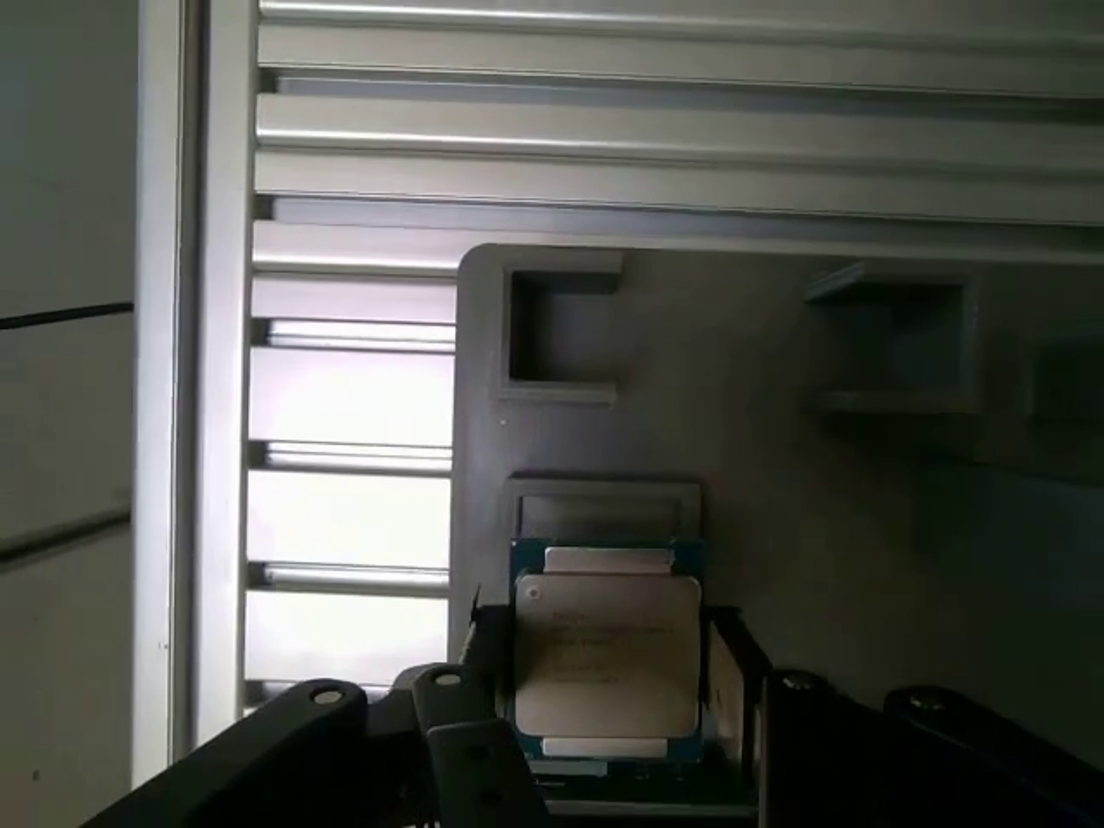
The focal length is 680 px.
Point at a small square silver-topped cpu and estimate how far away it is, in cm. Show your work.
Pixel: (608, 642)
Edges: (605, 739), (609, 573)
Apparent size = sqrt((609 - 605)**2 + (739 - 573)**2) = 166 px
Physical size ~ 3.8 cm
Depth = focal length * physical size / apparent size = 680 * 3.8 / 166 = 15.6 cm
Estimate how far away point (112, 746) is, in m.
1.09
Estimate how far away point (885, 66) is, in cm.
21.2
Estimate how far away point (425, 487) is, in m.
0.22
